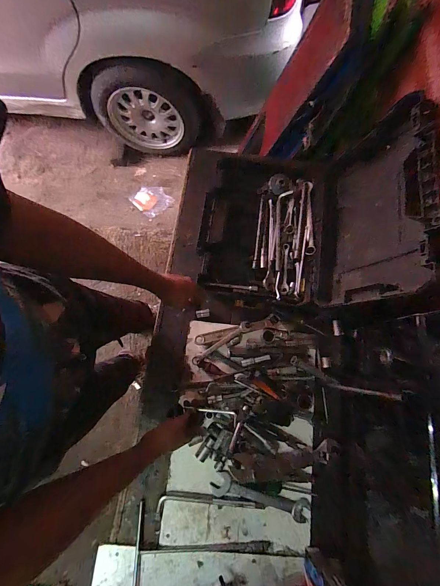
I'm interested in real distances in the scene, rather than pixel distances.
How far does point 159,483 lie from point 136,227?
1.270 m

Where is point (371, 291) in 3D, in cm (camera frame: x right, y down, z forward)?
(32.5, -0.4, 58.3)

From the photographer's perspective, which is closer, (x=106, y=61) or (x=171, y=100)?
(x=106, y=61)

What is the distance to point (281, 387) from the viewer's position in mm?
720

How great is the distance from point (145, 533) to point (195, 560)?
0.130 meters

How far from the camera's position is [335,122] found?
0.893 meters

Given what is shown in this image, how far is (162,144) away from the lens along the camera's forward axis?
1.658 m

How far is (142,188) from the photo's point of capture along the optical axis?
168.1 cm

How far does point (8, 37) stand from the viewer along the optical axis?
3.831 feet

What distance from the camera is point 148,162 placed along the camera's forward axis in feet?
5.626

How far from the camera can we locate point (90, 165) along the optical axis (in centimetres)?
171.9

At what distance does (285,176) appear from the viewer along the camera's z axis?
2.756 ft

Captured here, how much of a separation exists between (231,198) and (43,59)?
1.200 meters

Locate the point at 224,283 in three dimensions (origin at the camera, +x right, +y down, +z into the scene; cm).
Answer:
(1.3, -2.7, 78.6)

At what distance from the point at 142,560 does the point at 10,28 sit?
6.231 feet

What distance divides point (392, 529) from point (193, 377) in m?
0.597

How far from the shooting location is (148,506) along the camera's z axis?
677mm

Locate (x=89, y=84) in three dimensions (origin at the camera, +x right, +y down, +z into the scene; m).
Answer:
(-0.631, -1.010, 1.335)

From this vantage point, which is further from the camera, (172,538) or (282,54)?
(282,54)

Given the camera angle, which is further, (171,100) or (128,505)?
(171,100)

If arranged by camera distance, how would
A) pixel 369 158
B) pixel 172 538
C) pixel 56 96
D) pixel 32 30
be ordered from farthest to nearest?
pixel 56 96
pixel 32 30
pixel 369 158
pixel 172 538

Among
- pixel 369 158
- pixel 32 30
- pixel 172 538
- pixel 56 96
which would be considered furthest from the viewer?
pixel 56 96

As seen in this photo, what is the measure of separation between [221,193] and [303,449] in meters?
0.745
